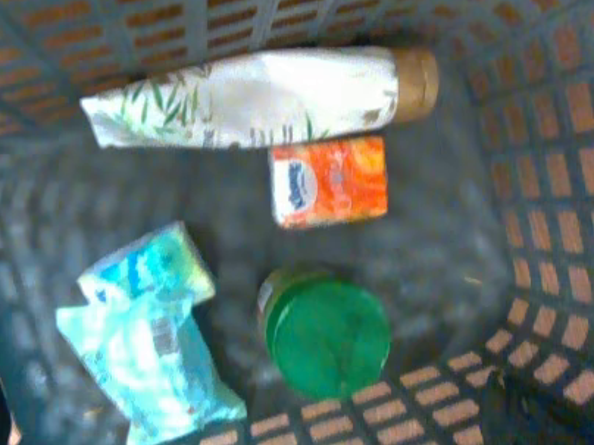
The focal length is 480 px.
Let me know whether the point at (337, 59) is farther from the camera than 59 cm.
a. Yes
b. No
b
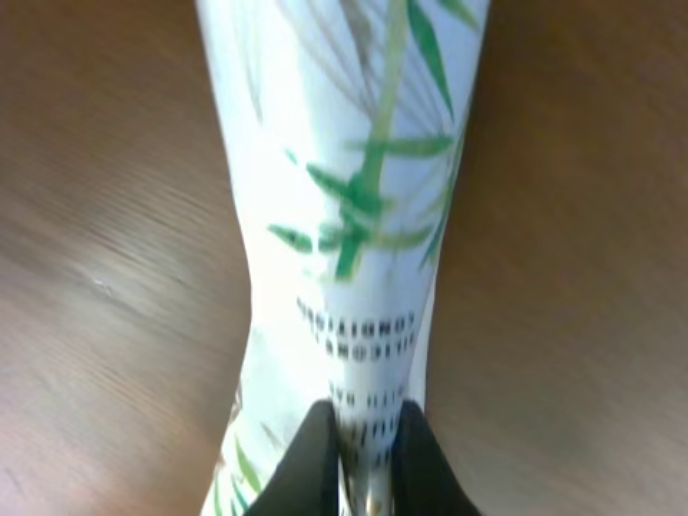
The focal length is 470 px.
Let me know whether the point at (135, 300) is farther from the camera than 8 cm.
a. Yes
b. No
a
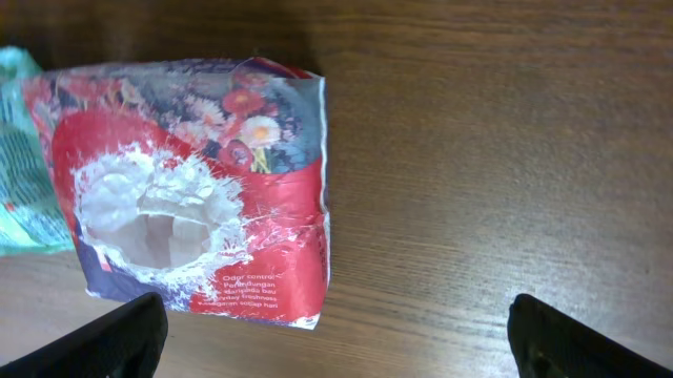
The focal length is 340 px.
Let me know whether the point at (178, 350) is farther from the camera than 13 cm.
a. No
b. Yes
b
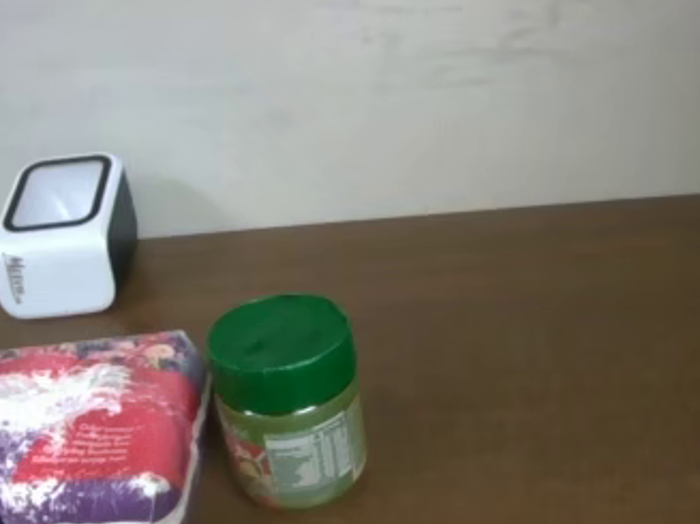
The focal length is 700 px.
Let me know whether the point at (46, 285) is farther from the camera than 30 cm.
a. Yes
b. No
a
